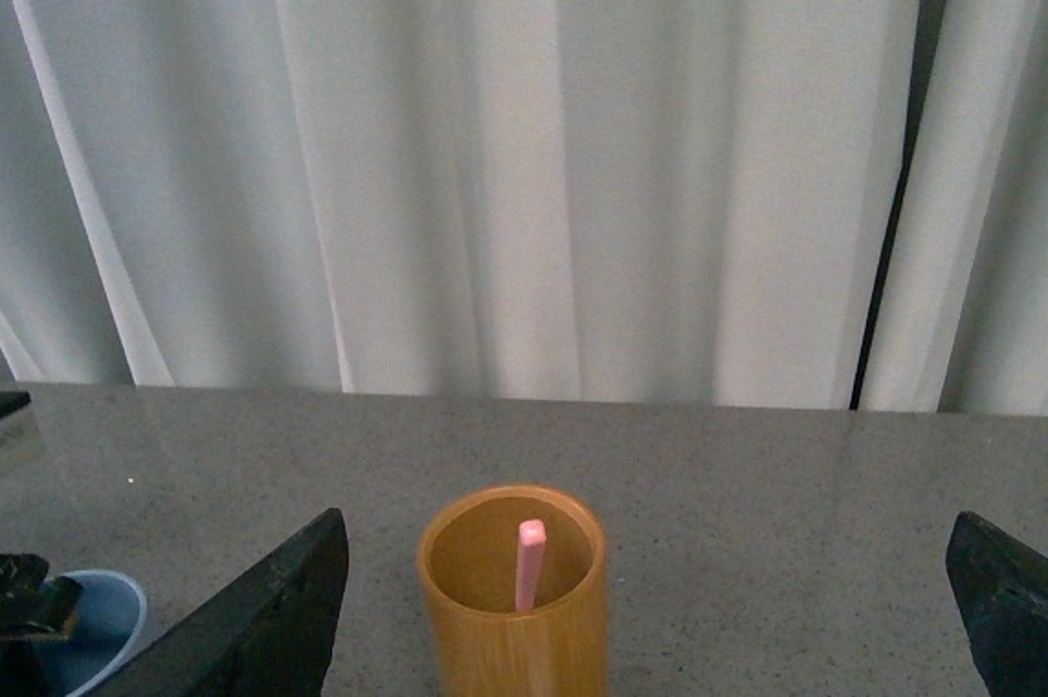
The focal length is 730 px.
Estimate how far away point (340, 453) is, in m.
0.587
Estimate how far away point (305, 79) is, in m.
0.517
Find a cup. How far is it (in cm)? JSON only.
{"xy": [525, 696], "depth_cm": 30.0}
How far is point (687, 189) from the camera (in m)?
0.565
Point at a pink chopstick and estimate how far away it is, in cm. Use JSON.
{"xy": [529, 554], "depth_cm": 22.1}
